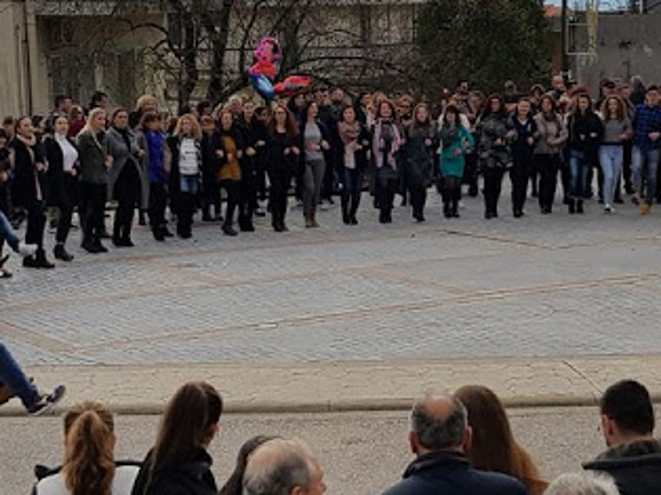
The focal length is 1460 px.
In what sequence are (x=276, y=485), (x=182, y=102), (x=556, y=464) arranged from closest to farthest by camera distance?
(x=276, y=485) < (x=556, y=464) < (x=182, y=102)

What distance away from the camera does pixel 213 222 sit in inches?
872

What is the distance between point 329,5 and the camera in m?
33.5

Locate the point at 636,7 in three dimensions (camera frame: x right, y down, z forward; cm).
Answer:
(1161, -911, 5471)

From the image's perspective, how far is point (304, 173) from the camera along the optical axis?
21492 millimetres

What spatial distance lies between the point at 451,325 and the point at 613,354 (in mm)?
1960

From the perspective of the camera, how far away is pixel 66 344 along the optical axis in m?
14.1

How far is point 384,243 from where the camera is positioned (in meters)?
19.9

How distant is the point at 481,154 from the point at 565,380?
10285 mm

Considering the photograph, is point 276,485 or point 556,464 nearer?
point 276,485

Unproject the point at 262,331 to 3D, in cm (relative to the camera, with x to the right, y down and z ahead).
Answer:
(-66, 82, 1442)

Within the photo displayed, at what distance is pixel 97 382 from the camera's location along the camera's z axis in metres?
12.5

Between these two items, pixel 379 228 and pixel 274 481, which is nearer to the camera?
pixel 274 481

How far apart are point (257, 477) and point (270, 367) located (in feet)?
28.2

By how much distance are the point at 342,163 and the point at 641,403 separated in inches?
651

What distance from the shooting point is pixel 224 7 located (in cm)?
3298

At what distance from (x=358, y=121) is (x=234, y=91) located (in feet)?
37.9

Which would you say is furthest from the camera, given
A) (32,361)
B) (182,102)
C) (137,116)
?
(182,102)

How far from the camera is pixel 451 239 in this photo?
66.1 feet

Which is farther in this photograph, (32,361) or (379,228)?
(379,228)

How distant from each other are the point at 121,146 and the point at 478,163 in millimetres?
5787

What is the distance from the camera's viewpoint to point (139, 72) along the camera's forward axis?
127ft

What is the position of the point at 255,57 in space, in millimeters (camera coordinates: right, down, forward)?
(-1468, -3736, 29005)
